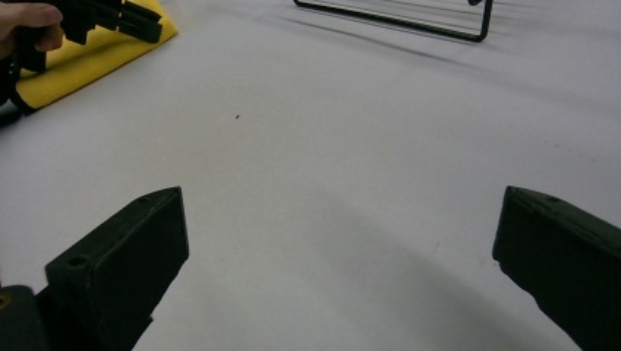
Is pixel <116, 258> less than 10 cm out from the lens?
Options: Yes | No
Yes
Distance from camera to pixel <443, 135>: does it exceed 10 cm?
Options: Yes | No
Yes
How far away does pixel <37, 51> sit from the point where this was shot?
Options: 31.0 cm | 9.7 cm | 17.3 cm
31.0 cm
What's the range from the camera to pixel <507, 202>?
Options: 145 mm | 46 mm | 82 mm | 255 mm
82 mm
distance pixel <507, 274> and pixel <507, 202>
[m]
0.020 m.
